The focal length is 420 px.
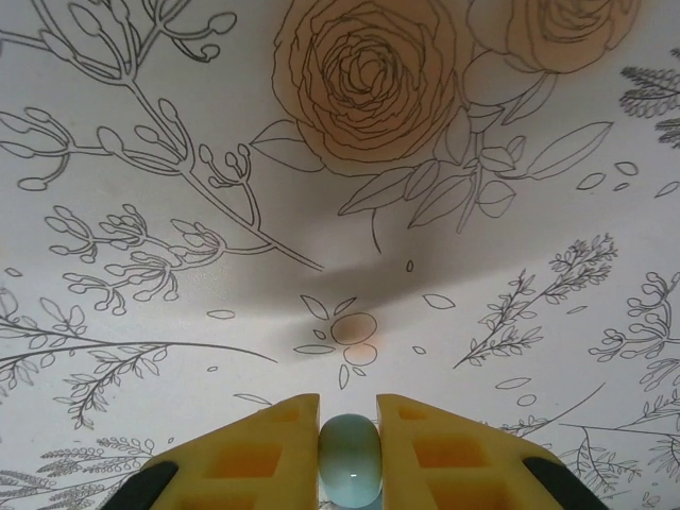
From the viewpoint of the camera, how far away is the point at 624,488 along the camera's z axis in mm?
174

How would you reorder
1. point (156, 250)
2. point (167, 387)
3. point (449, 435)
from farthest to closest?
point (167, 387), point (156, 250), point (449, 435)

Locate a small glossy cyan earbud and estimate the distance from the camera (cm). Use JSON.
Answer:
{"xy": [350, 462], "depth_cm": 8.7}

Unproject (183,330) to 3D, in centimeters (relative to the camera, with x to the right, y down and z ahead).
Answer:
(-4.2, 2.0, 10.9)

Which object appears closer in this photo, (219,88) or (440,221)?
(219,88)

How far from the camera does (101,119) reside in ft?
0.27

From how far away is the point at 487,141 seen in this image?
92 millimetres

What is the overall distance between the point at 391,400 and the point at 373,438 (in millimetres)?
12

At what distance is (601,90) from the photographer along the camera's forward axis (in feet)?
0.29

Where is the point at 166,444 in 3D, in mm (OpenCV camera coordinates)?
(-56, 60, 130)

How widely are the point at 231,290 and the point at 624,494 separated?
0.19 meters

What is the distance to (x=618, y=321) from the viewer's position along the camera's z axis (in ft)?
0.41

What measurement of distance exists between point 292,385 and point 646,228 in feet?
0.35

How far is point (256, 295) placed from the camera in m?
0.11

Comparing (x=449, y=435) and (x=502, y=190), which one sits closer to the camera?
(x=449, y=435)

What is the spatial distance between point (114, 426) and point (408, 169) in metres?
0.11

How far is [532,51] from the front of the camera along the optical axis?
0.272ft

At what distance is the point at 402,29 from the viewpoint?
3.09 inches
